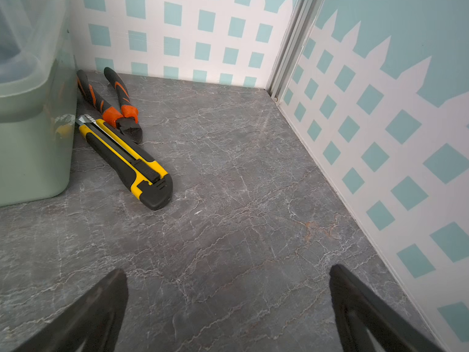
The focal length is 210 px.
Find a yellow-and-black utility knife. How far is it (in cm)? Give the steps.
Position in the image: (146, 180)
Endpoints: (114, 169), (138, 145)
Span in pixels = √((138 − 114)² + (169 − 145)²) = 34 px
Real span ≈ 3.5 cm
Depth = focal length × real span / span in pixels = 210 × 3.5 / 34 = 21.6 cm
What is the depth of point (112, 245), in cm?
17.7
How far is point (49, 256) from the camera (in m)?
0.16
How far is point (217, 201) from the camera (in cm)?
23.2
